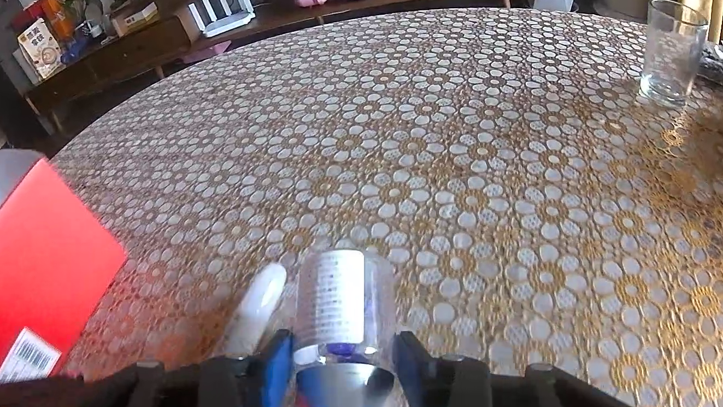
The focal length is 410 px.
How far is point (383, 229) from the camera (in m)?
0.240
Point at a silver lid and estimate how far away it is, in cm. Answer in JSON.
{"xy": [344, 397], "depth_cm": 12.0}
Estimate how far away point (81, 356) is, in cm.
23.8
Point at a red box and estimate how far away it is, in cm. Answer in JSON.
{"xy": [16, 264], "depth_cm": 19.8}
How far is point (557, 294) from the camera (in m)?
0.187
